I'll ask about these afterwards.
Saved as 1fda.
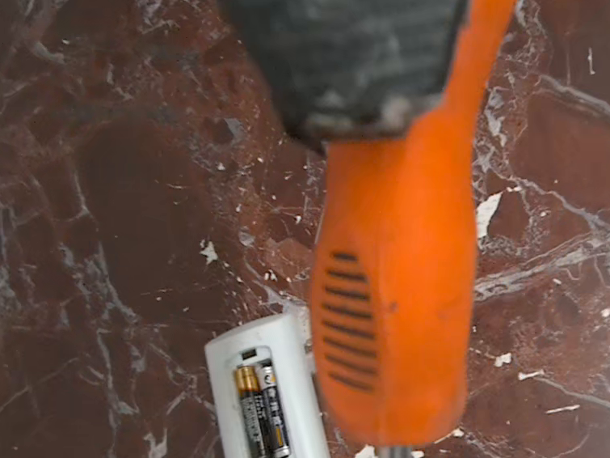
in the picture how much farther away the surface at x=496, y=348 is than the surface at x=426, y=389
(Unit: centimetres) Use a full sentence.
Taking the surface at x=426, y=389 as the reference, the surface at x=496, y=348 is farther away by 19.6cm.
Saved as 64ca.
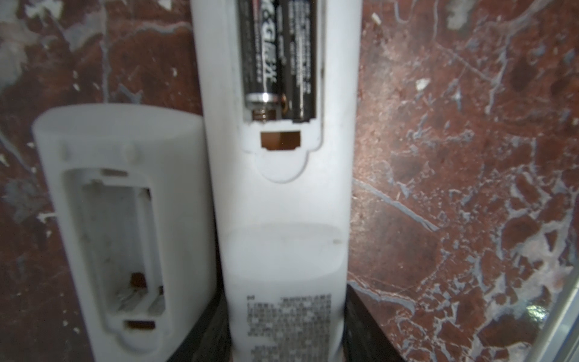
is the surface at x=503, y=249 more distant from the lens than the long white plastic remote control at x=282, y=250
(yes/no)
yes
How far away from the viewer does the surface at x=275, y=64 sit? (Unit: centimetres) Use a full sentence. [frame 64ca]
Along the camera's viewing axis, the surface at x=275, y=64 is 5.8cm out.
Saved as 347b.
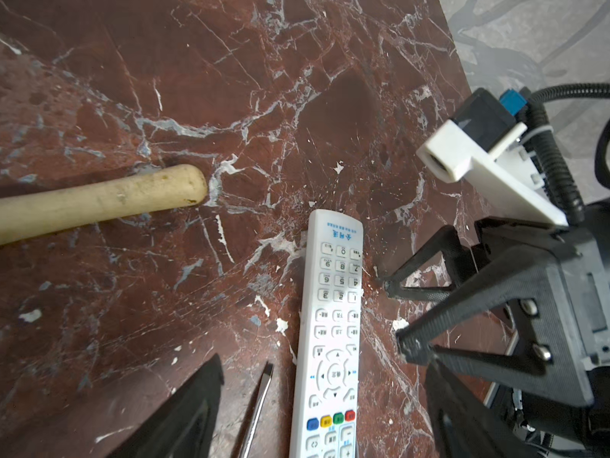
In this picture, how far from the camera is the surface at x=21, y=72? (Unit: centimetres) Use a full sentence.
Along the camera's viewing axis, the surface at x=21, y=72 is 14.1cm out.
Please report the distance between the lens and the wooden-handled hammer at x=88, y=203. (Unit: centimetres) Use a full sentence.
From the lens, the wooden-handled hammer at x=88, y=203 is about 12.9cm away.
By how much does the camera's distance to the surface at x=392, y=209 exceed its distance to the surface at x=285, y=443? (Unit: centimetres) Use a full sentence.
The depth offset of the surface at x=392, y=209 relative to the surface at x=285, y=443 is 10.5cm.
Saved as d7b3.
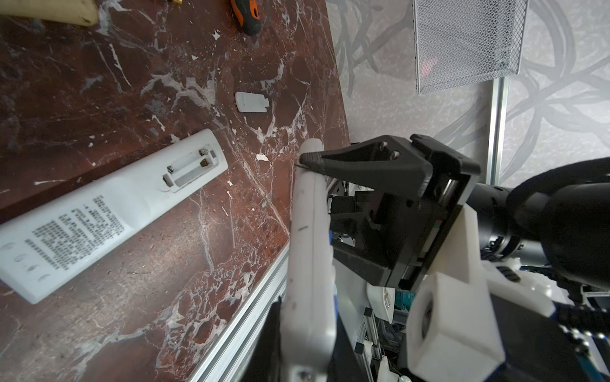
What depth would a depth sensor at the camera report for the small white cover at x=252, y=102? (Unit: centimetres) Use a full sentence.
Measured from the camera, the small white cover at x=252, y=102 is 32.1cm away.
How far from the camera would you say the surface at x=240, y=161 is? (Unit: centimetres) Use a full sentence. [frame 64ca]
The estimated depth of the surface at x=240, y=161 from the camera is 6.4cm.
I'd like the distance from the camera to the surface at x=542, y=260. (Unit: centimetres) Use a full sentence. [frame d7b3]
The camera is separated from the surface at x=542, y=260 by 16.0cm.
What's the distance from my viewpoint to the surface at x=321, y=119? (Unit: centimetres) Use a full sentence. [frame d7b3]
By my estimate, the surface at x=321, y=119 is 52.1cm from the camera.
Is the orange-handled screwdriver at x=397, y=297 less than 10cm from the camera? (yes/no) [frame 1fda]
yes
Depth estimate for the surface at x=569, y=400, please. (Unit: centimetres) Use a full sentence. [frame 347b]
The depth at the surface at x=569, y=400 is 10.8cm.
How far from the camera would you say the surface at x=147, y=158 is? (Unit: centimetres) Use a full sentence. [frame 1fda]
Measured from the camera, the surface at x=147, y=158 is 37.1cm away.
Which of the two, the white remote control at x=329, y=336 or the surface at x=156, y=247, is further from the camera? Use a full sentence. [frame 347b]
Between the white remote control at x=329, y=336 and the surface at x=156, y=247, the object deeper in the scene is the white remote control at x=329, y=336.
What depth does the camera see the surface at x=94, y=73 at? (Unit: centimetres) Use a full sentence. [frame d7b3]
The distance between the camera and the surface at x=94, y=73 comes out to 17.5cm.
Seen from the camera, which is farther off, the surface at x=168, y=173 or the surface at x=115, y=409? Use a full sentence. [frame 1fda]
Depth comparison of the surface at x=168, y=173 and the surface at x=115, y=409: the farther is the surface at x=168, y=173.
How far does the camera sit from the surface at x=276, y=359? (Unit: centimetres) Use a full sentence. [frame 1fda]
Seen from the camera, the surface at x=276, y=359 lies at a depth of 27.1cm.
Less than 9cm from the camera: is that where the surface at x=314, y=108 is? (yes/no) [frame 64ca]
yes
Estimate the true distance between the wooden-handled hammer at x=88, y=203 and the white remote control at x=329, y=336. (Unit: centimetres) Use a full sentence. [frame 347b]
From the wooden-handled hammer at x=88, y=203 to the white remote control at x=329, y=336 it is 15.7cm.
